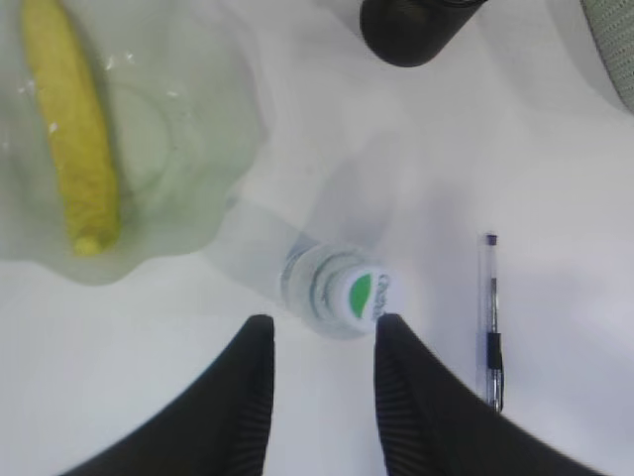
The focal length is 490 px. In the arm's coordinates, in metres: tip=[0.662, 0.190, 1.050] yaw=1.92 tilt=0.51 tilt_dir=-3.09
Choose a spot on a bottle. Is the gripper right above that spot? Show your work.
Bottle: pixel (335, 288)
Going straight down, the gripper lands at: (266, 301)
Error right in the picture ≈ 0.022 m
Error up in the picture ≈ 0.014 m
Picture right, in the arm's axes = (cos(yaw), sin(yaw)) = (cos(1.92), sin(1.92)) = (-0.342, 0.940)
Picture up, in the arm's axes = (-sin(yaw), cos(yaw)) = (-0.940, -0.342)
Move = error right × picture right + error up × picture up = 0.022 × (-0.342, 0.940) + 0.014 × (-0.940, -0.342) = (-0.021, 0.016) m
Target = tip + move = (0.662, 0.190) + (-0.021, 0.016) = (0.641, 0.206) m
Length of the move = √((-0.021)² + 0.016²) = 0.026 m
Lined up (within 0.02 m)? 0.026 ≥ 0.02, so no
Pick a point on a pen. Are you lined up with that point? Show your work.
Pen: pixel (493, 337)
Going straight down, the gripper lands at: (266, 301)
Error right in the picture ≈ 0.189 m
Error up in the picture ≈ -0.028 m
Picture right, in the arm's axes = (cos(yaw), sin(yaw)) = (cos(1.92), sin(1.92)) = (-0.342, 0.940)
Picture up, in the arm's axes = (-sin(yaw), cos(yaw)) = (-0.940, -0.342)
Move = error right × picture right + error up × picture up = 0.189 × (-0.342, 0.940) + (-0.028) × (-0.940, -0.342) = (-0.038, 0.187) m
Target = tip + move = (0.662, 0.190) + (-0.038, 0.187) = (0.624, 0.377) m
Length of the move = √((-0.038)² + 0.187²) = 0.191 m
Lined up (within 0.02 m)? 0.191 ≥ 0.02, so no
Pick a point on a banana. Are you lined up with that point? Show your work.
Banana: pixel (71, 109)
Going straight down, the gripper lands at: (266, 301)
Error right in the picture ≈ -0.138 m
Error up in the picture ≈ 0.132 m
Picture right, in the arm's axes = (cos(yaw), sin(yaw)) = (cos(1.92), sin(1.92)) = (-0.342, 0.940)
Picture up, in the arm's axes = (-sin(yaw), cos(yaw)) = (-0.940, -0.342)
Move = error right × picture right + error up × picture up = -0.138 × (-0.342, 0.940) + 0.132 × (-0.940, -0.342) = (-0.077, -0.175) m
Target = tip + move = (0.662, 0.190) + (-0.077, -0.175) = (0.585, 0.015) m
Length of the move = √((-0.077)² + (-0.175)²) = 0.191 m
Lined up (within 0.02 m)? 0.191 ≥ 0.02, so no
